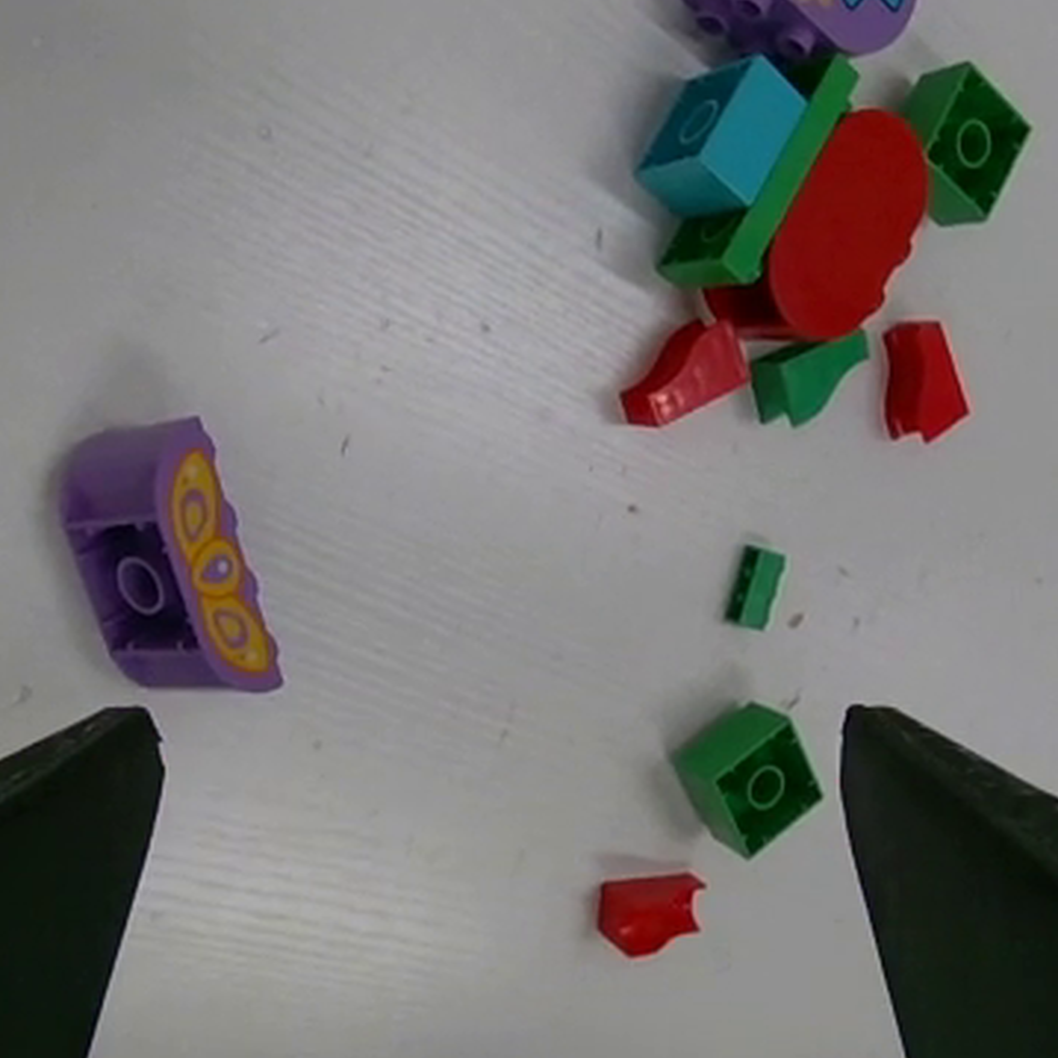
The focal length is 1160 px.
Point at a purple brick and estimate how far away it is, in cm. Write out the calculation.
Location: (169, 555)
Edge pixels: (121, 429), (203, 688)
Apparent size = √((203 − 121)² + (688 − 429)²) = 272 px
Actual size ≈ 5.9 cm
Distance = focal length × actual size / apparent size = 1160 × 5.9 / 272 = 25.2 cm
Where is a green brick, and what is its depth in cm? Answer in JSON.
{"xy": [747, 776], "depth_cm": 33.7}
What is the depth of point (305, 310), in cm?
27.4
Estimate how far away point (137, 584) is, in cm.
25.1
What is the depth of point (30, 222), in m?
0.245
